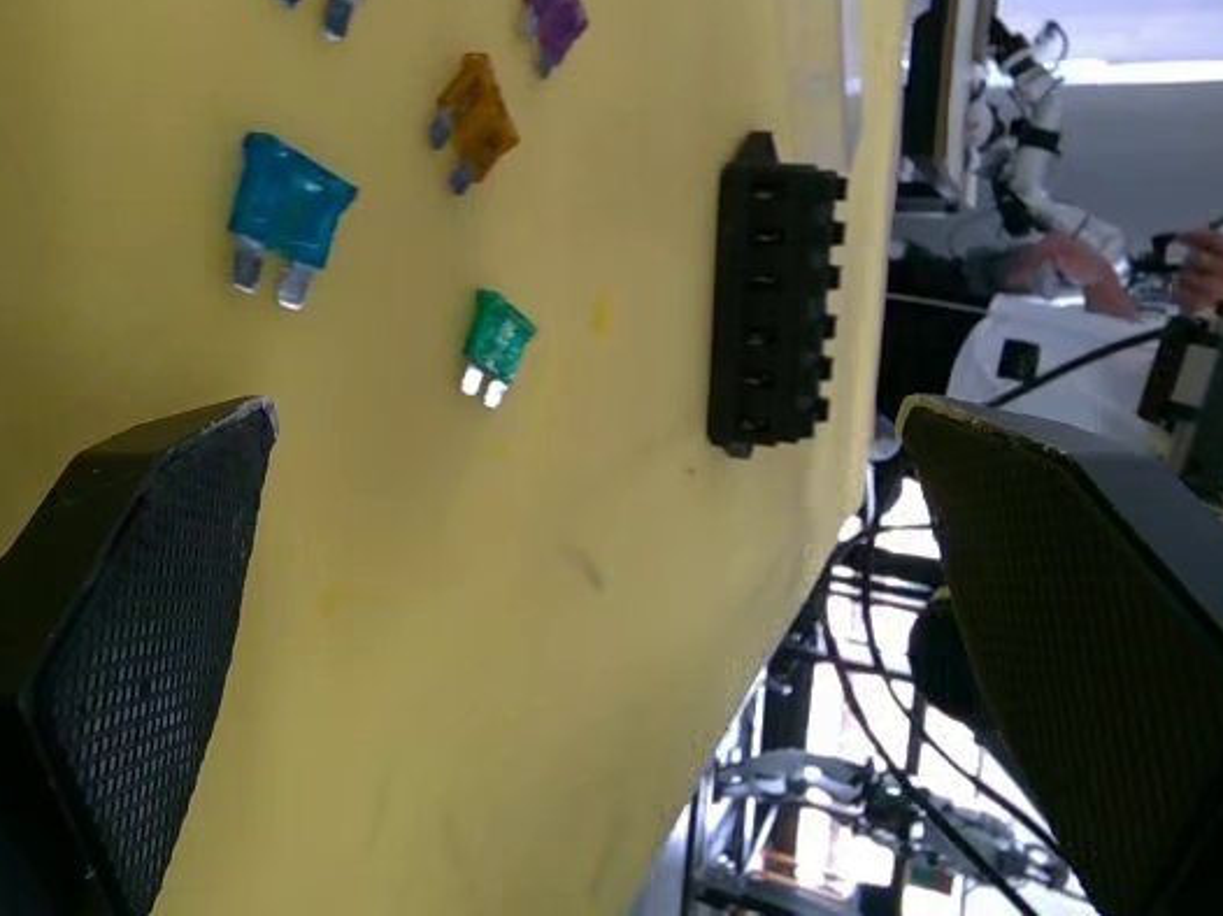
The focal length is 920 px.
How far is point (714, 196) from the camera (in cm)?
28.4
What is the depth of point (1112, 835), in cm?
6.6
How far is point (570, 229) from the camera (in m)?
0.191
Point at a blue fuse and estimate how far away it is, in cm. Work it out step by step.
Position in the image: (287, 203)
Endpoints: (246, 291), (304, 157)
Size in pixels = sqrt((304 - 246)^2 + (291 - 157)^2) = 146 px
Real size: about 1.9 cm
Distance = focal length * real size / size in pixels = 920 * 1.9 / 146 = 12.0 cm
